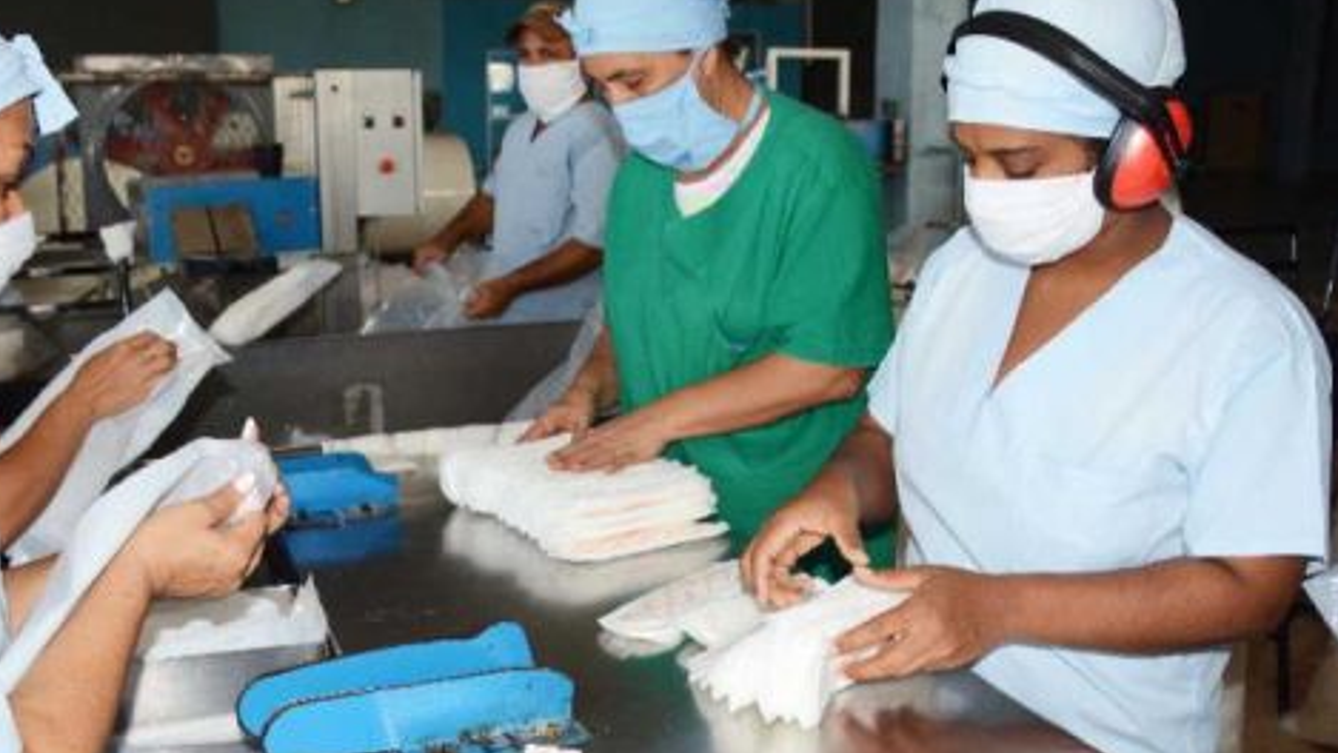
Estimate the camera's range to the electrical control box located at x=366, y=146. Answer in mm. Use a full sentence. Measured from the camera, the electrical control box located at x=366, y=146 is 3882 millimetres away.
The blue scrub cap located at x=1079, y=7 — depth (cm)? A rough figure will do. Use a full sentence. In this image, the depth of the blue scrub cap located at x=1079, y=7 is roughly 181 centimetres.
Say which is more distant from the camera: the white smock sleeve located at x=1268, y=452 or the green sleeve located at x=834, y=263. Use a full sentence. Between the white smock sleeve located at x=1268, y=452 and the green sleeve located at x=834, y=263, the one lying at greater depth is the green sleeve.
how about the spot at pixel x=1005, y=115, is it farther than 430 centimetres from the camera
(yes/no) No
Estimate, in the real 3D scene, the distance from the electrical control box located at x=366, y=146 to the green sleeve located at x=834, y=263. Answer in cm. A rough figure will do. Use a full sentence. The estimated distance from the green sleeve located at x=834, y=263 to the electrical control box located at x=366, y=146 is 172 centimetres.
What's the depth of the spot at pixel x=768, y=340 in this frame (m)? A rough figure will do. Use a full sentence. The spot at pixel x=768, y=340 has a depth from the camera of 2.40 metres.
